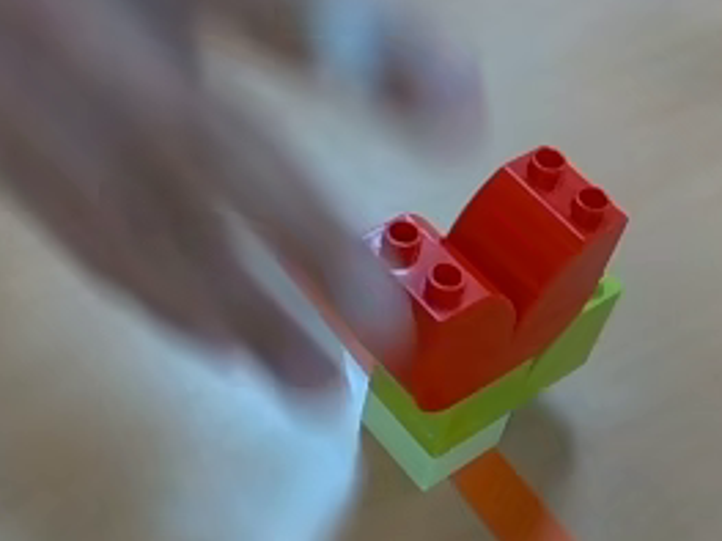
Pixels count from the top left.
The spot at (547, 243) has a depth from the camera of 0.250 m.
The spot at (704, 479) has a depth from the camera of 0.327 m.
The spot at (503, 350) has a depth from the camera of 0.267 m.
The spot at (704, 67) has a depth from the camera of 0.436 m.
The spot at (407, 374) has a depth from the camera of 0.258 m.
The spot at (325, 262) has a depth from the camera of 0.226 m.
